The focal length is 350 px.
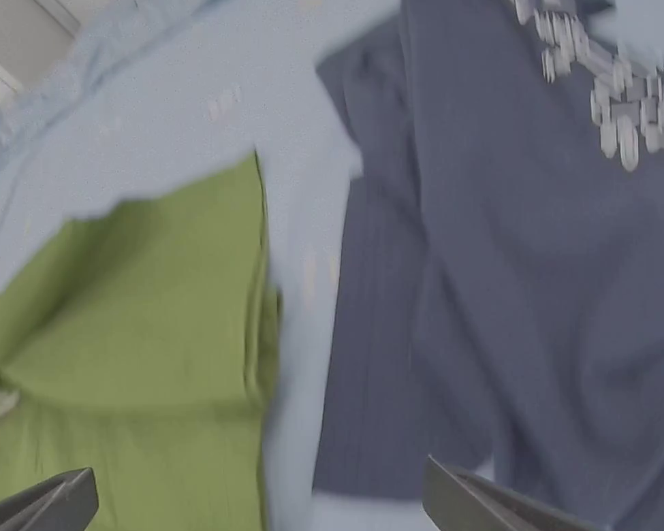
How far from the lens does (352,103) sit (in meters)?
0.26

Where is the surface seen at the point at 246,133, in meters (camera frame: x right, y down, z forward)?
(-0.074, -0.122, 0.310)

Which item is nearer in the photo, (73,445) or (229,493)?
(229,493)

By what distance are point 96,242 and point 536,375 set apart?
1.074ft

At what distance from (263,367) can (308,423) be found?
0.129ft

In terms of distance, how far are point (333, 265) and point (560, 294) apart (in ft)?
0.41

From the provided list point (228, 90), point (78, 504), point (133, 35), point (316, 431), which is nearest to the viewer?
point (78, 504)

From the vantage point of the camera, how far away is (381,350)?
0.597ft

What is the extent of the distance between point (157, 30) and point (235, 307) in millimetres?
619

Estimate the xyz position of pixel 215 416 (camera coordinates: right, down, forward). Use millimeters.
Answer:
(-64, 86, 182)

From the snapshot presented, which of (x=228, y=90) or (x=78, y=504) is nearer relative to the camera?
(x=78, y=504)

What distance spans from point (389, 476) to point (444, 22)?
31.2 cm

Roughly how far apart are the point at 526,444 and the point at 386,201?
0.497 ft

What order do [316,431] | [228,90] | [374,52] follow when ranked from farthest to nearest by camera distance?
[228,90]
[374,52]
[316,431]

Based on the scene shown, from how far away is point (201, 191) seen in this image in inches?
11.31

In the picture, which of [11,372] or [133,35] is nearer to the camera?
[11,372]

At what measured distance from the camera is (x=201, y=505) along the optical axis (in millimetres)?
160

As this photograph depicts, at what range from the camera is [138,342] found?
7.71 inches

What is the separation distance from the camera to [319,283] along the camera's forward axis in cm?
21.6

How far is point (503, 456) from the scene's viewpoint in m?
0.14

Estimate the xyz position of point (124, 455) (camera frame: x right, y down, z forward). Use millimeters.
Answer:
(-137, 130, 191)

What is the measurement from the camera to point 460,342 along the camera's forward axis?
0.530 ft

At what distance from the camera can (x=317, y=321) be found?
0.20 meters
